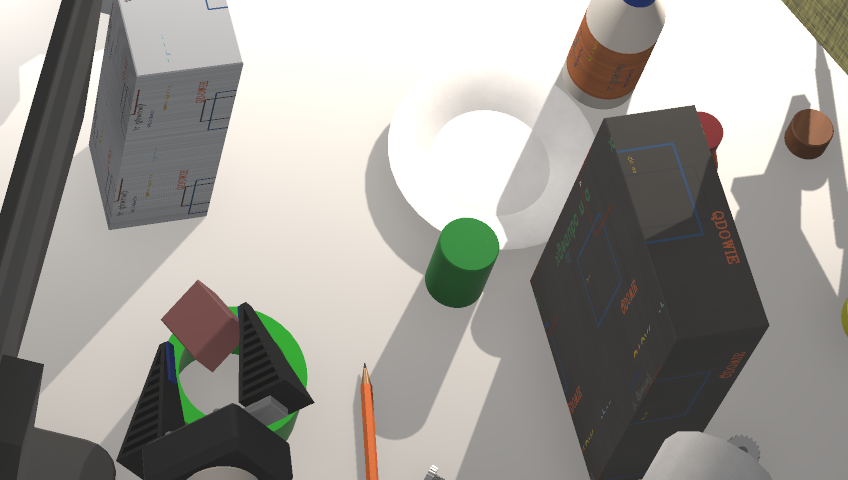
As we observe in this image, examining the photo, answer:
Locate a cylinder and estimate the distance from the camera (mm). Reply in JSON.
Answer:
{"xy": [461, 262], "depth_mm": 2142}

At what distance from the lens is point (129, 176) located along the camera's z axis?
2.105 m

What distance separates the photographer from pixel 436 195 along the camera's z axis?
222.1 centimetres

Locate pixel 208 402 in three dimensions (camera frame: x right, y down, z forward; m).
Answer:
(-0.150, 0.113, 2.122)

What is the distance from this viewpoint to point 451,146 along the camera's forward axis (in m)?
2.249

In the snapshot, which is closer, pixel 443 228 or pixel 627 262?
pixel 627 262

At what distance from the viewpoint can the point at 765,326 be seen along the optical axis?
195.4 centimetres

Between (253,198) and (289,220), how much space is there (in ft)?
0.101

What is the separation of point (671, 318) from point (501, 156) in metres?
0.343

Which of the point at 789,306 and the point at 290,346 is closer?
the point at 290,346

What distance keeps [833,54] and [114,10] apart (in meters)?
0.939

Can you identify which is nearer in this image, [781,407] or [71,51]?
[71,51]

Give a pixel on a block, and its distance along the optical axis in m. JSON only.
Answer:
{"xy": [204, 325], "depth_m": 1.804}

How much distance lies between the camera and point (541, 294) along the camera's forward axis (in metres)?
2.190

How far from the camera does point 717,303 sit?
1955 mm

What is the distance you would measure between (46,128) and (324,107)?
555 millimetres

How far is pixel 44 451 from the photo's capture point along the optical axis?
6.798 feet

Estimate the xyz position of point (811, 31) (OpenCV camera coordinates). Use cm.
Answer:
(35.3, -19.0, 277.8)

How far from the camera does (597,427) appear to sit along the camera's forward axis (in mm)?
2113
